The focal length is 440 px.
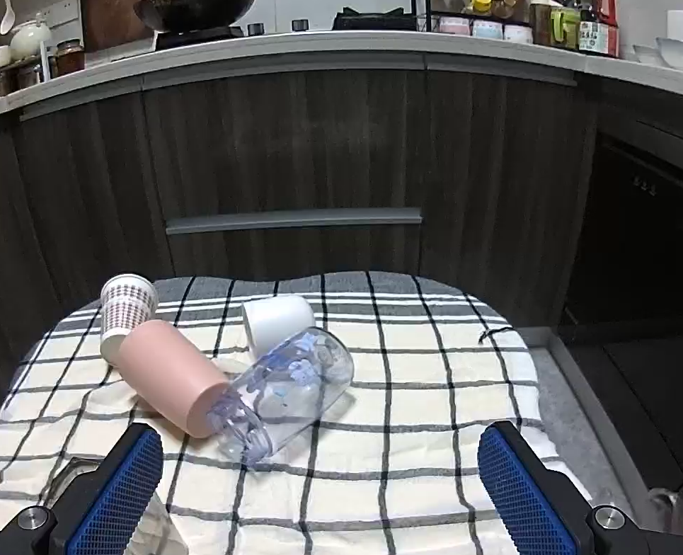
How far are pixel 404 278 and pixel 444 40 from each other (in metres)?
0.528

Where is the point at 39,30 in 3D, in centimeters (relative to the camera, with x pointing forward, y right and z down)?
(103.5, -99.4, -86.7)

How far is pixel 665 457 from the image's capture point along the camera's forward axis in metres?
0.595

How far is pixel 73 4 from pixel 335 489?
167.9 centimetres

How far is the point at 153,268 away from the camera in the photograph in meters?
1.021

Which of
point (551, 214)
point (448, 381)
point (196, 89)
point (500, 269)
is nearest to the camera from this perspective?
point (448, 381)

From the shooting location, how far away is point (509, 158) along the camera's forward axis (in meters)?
0.916

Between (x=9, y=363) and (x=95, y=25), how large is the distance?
1153 millimetres

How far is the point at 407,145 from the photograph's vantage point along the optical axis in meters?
0.904

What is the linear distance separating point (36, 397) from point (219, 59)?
0.703 metres

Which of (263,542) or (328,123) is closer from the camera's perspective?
(263,542)

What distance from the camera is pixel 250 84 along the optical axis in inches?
32.55

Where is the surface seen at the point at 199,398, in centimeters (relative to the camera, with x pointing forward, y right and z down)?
(32.6, -11.3, 9.6)

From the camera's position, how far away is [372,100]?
85.4 cm

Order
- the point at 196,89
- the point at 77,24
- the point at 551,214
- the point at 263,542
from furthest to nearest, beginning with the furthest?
the point at 77,24, the point at 551,214, the point at 196,89, the point at 263,542

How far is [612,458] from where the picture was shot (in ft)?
2.586

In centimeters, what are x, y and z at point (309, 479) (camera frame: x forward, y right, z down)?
(31.8, -2.4, 15.9)

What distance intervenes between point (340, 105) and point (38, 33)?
1125mm

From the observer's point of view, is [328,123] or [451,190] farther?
[451,190]

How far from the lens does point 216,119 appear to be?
0.859m

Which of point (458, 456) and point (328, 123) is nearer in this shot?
point (458, 456)

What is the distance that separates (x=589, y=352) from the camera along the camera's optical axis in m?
0.940

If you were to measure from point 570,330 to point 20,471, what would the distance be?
1181 millimetres
